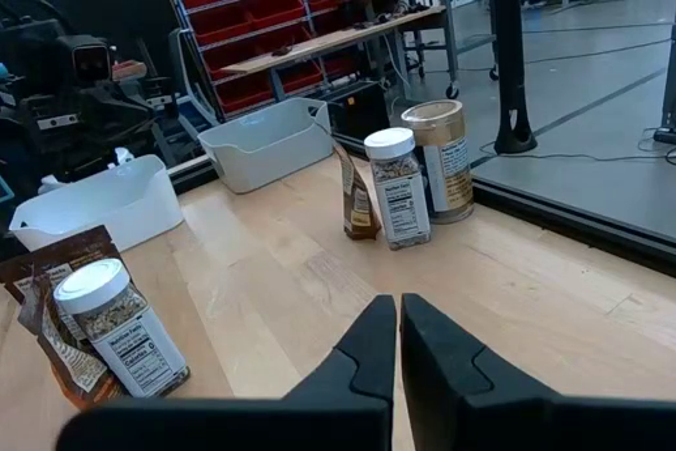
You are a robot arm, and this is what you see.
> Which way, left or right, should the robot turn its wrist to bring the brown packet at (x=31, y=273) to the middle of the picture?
Left
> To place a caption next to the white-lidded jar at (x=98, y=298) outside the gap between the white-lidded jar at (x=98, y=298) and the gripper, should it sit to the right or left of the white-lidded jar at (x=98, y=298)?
Left
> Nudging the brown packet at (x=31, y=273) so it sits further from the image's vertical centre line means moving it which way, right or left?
Left
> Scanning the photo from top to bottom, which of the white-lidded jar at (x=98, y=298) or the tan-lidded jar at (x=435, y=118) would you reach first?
The tan-lidded jar
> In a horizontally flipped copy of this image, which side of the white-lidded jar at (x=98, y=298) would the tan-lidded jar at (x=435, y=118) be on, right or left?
Left
